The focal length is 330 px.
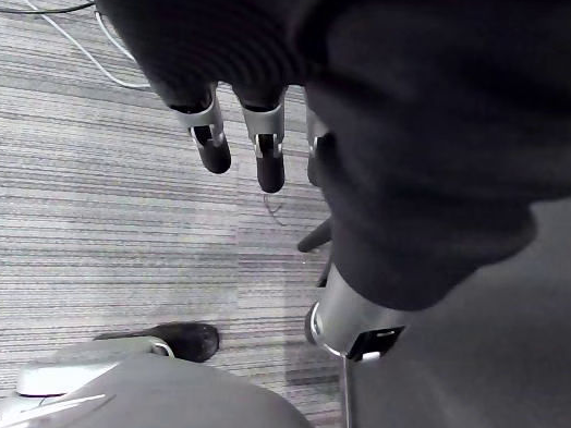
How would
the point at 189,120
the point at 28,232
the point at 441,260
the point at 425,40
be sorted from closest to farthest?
the point at 425,40 < the point at 441,260 < the point at 189,120 < the point at 28,232

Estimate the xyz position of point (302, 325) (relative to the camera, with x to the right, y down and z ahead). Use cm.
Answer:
(3.1, 20.3, 58.9)

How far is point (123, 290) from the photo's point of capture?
538mm

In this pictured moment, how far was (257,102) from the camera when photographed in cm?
11.0

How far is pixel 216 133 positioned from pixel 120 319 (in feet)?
1.569

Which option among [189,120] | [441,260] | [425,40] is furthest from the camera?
[189,120]

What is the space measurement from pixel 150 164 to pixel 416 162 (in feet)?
1.934

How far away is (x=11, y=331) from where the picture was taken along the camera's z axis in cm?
49.5

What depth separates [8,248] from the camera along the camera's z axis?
51.7 centimetres

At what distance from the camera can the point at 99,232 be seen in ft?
1.799

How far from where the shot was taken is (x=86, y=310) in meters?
0.522

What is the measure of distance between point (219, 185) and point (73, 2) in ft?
1.333

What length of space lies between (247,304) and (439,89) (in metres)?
0.558

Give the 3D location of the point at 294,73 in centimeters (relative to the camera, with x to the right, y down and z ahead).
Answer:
(0.2, -3.1, 7.4)

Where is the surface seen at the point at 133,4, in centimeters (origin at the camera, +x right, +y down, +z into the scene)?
(-2.8, -3.9, 6.5)

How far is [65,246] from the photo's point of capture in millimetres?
535

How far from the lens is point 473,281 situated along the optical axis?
0.214m

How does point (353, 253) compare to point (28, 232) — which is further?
point (28, 232)

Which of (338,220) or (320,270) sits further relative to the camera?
(320,270)

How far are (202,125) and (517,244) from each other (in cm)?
12.3

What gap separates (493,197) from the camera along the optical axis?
66 mm

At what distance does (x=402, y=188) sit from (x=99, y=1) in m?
0.071
